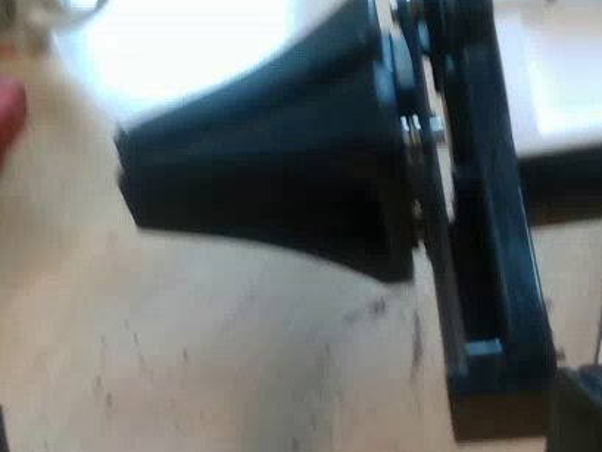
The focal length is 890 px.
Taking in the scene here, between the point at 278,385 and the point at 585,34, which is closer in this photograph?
the point at 585,34

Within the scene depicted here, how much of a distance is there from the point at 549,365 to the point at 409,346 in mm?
217

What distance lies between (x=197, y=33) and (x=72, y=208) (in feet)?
0.49

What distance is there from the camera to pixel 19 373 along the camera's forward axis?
34.1cm

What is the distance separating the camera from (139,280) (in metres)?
0.38

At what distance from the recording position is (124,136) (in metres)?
0.22

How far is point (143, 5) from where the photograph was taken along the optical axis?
0.52m

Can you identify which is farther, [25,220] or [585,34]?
[25,220]

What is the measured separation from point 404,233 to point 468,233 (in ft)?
0.09

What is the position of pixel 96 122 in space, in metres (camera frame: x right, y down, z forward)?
(-0.103, -0.052, 0.445)

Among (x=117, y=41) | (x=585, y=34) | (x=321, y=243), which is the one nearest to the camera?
(x=585, y=34)

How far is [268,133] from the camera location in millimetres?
208

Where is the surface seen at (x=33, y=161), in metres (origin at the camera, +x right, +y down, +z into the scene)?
(-0.128, -0.031, 0.421)

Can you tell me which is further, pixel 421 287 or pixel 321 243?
pixel 421 287

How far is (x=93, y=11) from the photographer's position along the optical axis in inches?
17.61

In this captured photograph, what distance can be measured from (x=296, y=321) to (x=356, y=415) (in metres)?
0.05

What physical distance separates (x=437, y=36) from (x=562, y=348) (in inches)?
8.50

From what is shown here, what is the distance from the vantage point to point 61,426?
0.33m

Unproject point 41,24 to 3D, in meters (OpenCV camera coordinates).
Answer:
(-0.134, -0.104, 0.458)

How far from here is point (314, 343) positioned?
1.205 ft

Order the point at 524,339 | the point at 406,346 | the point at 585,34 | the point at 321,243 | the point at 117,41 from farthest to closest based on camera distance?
the point at 117,41, the point at 406,346, the point at 321,243, the point at 585,34, the point at 524,339

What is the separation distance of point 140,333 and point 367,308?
0.318ft

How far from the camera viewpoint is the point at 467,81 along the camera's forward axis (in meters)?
0.18
